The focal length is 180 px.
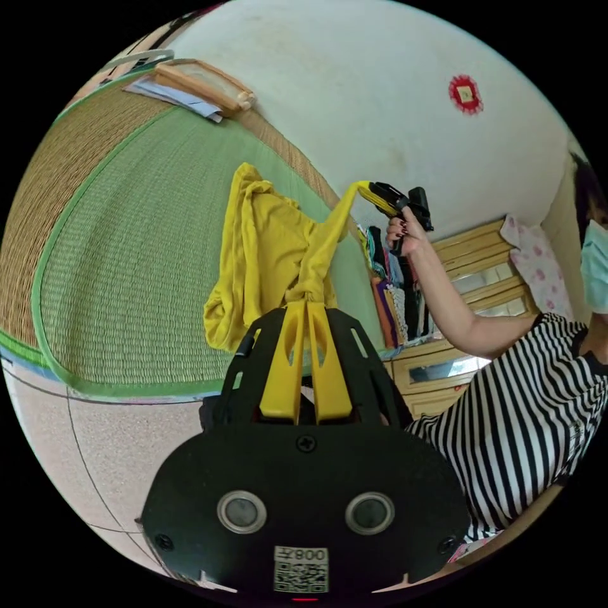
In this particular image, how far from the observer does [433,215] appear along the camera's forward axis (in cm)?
119.6

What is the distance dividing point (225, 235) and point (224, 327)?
0.520 ft

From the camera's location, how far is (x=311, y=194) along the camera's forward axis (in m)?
0.666

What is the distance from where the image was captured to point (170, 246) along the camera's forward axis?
0.193 metres

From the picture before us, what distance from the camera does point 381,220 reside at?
4.194 feet

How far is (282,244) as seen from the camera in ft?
1.236

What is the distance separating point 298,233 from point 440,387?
1.850 meters

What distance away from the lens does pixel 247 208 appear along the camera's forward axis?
12.01 inches

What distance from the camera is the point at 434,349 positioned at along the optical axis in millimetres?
1456

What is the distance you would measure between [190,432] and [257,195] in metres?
0.879

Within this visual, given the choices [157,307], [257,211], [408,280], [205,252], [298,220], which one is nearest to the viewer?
[157,307]

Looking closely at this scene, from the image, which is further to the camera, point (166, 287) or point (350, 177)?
point (350, 177)

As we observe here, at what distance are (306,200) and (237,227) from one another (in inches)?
16.75

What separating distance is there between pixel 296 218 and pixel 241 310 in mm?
340

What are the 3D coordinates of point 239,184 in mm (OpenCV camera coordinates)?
(-140, -264, 308)

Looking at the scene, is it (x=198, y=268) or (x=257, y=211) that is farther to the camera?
(x=257, y=211)

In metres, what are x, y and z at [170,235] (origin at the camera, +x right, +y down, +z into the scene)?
(-0.190, -0.104, 0.195)

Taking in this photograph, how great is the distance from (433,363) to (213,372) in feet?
6.177

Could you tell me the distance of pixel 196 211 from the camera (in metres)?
0.237

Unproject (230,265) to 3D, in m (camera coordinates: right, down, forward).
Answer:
(-0.112, -0.067, 0.248)

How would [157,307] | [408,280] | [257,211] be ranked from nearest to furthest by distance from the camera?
[157,307] < [257,211] < [408,280]

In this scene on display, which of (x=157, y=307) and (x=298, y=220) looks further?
(x=298, y=220)

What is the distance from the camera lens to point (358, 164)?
0.843m
